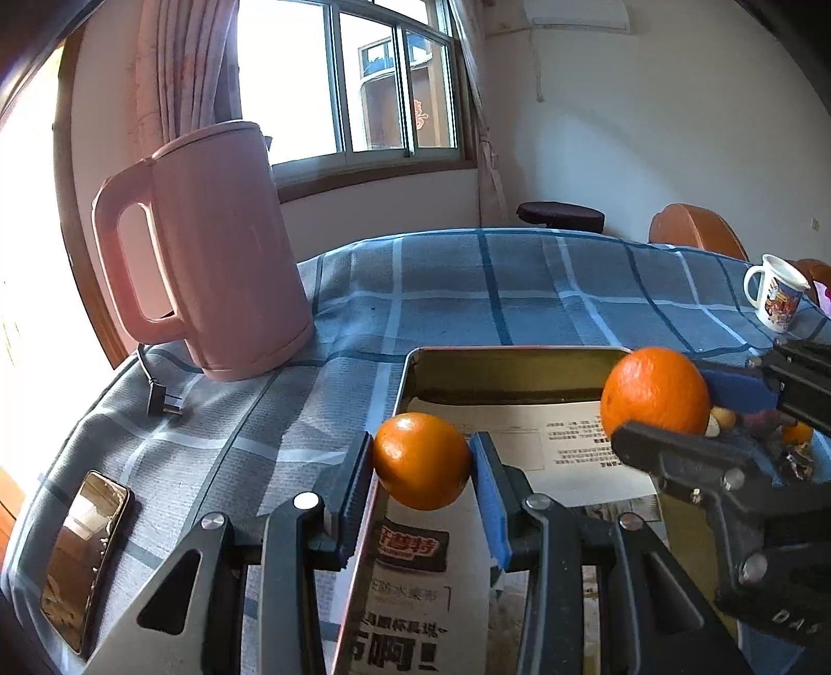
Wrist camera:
1. Which of the pink kettle or the small orange at <422, 468> sits with a smaller gap to the image's upper border?
the pink kettle
2. Which sits closer to the frame's right border: the small orange at <422, 468> or the pink kettle?
the small orange
3. If the arm picks up objects in order from the right of the image to the left, which does it grab first, the pink kettle or the small orange at <422, 468>?
the small orange
4. If the camera focused exactly on the pink kettle, would the small orange at <422, 468> be blurred because it lies behind the focus or in front of the focus?
in front of the focus
